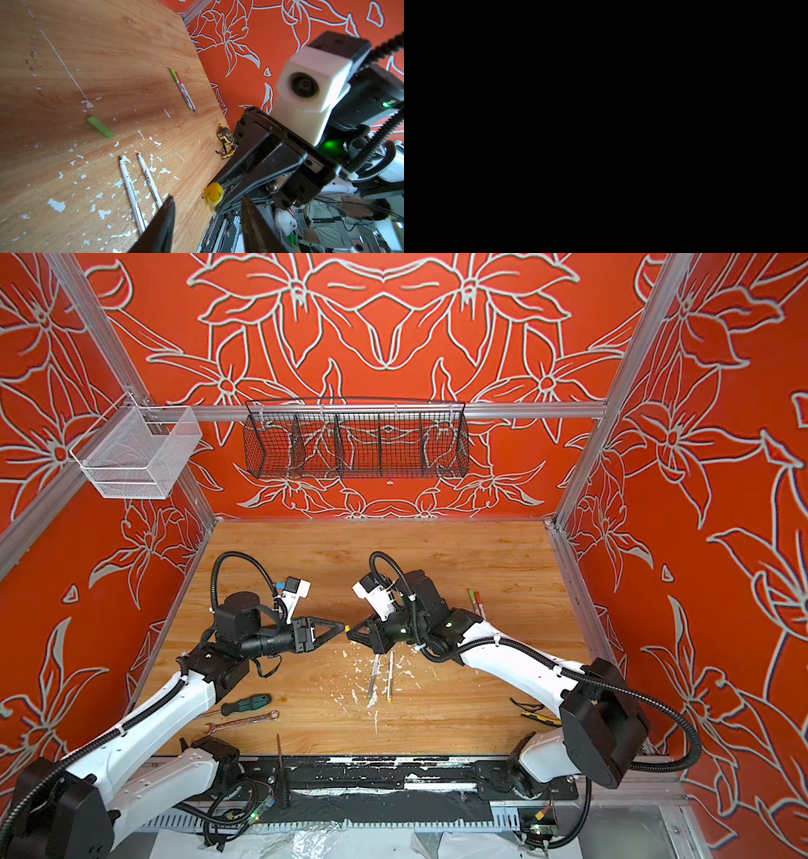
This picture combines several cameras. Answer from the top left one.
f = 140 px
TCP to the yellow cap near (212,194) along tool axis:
11mm
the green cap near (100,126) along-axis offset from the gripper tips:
148mm
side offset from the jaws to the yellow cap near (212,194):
right by 7mm
